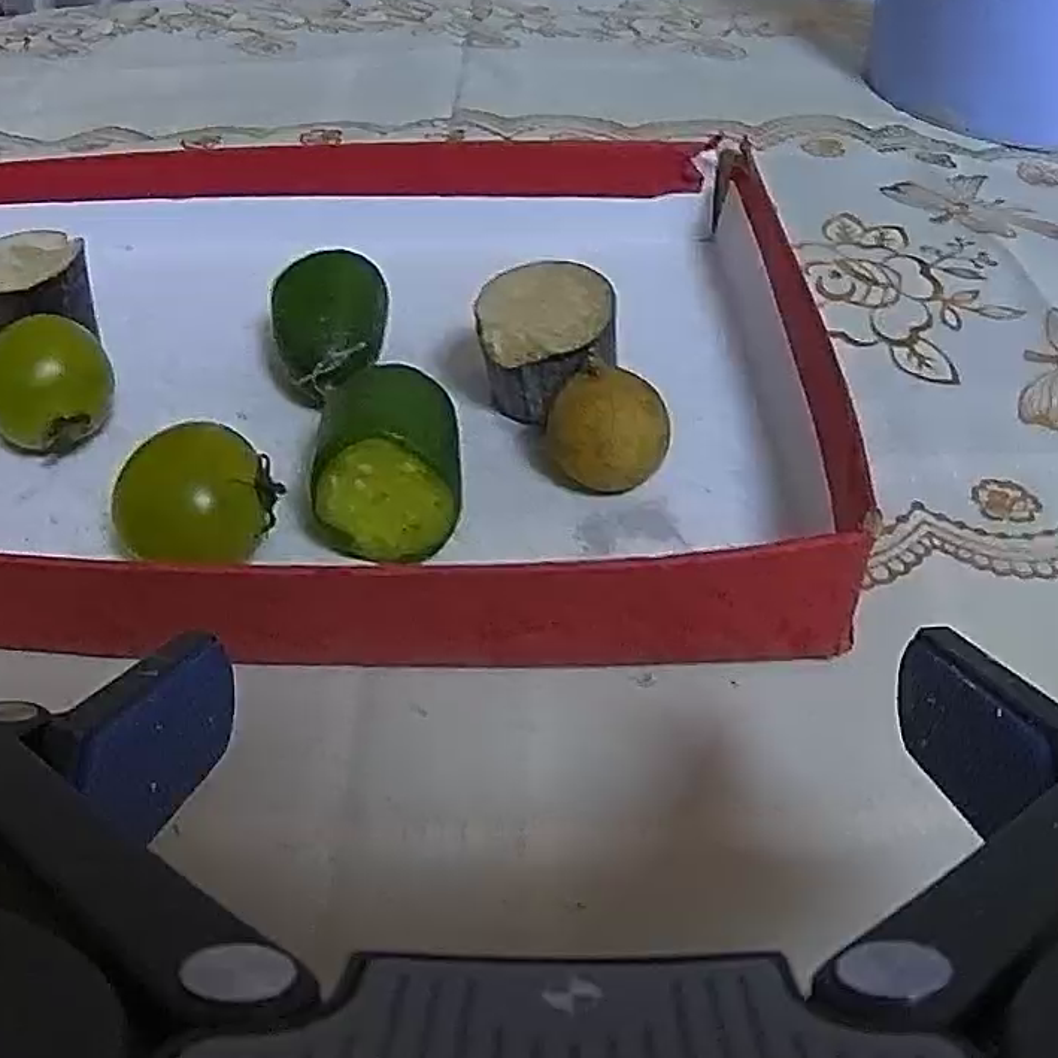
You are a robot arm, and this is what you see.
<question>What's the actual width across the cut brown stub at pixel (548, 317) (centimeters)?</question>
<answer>approximately 3.3 cm</answer>
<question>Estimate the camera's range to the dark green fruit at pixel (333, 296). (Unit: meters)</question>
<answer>approximately 0.284 m</answer>
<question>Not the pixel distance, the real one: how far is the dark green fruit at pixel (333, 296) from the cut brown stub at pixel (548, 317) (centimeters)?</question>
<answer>approximately 5.8 cm</answer>
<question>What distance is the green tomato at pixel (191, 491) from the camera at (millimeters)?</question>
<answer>approximately 221 mm</answer>
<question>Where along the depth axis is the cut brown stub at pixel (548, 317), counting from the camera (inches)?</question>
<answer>approximately 10.7 in</answer>
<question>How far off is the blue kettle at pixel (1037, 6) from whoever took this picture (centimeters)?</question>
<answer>approximately 45.2 cm</answer>
